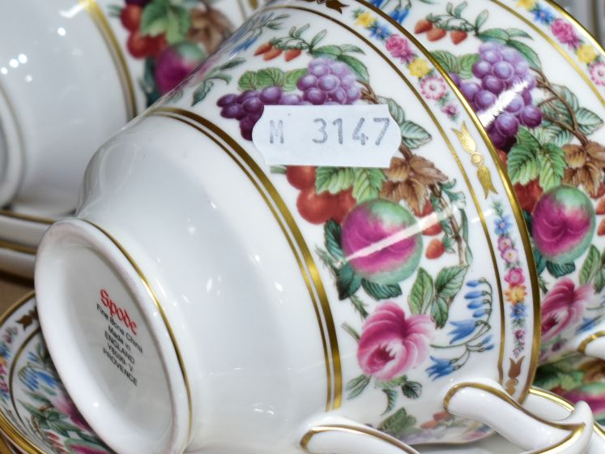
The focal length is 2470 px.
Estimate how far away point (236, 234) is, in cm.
45.3
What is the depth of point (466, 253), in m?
0.459
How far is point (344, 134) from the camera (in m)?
0.459
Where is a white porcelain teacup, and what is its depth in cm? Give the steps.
Position in the image: (306, 274)
Opposite edges: (87, 177), (586, 409)
Apparent size = √((586 − 87)² + (409 − 177)²) = 550 px
Real size ≈ 10.3 cm
Distance = focal length × real size / apparent size = 2470 × 10.3 / 550 = 46.3 cm
